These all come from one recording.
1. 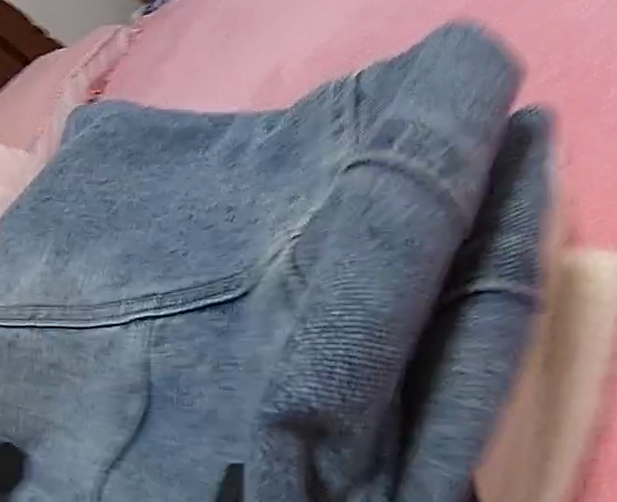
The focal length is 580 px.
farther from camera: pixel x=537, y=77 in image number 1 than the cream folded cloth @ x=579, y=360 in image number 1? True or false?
true
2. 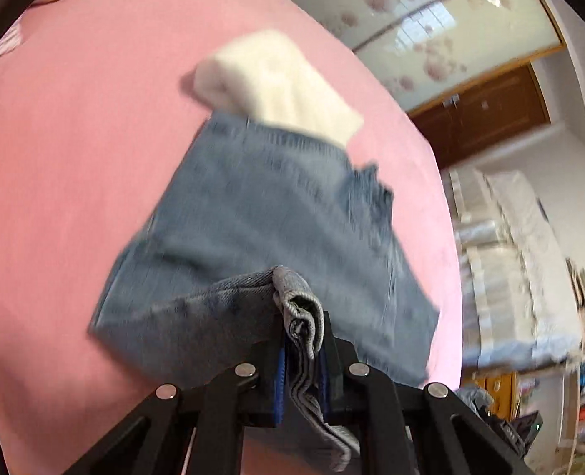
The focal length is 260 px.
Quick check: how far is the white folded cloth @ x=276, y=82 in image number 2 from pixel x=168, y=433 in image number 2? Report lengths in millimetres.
Around 417 mm.
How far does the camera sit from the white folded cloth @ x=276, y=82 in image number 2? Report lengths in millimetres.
Looks like 346 mm.
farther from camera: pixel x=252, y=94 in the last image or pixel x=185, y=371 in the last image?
Pixel x=252, y=94 in the last image sits farther back.
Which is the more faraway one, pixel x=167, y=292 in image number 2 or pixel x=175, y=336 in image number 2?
pixel x=167, y=292 in image number 2
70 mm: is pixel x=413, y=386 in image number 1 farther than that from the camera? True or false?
true
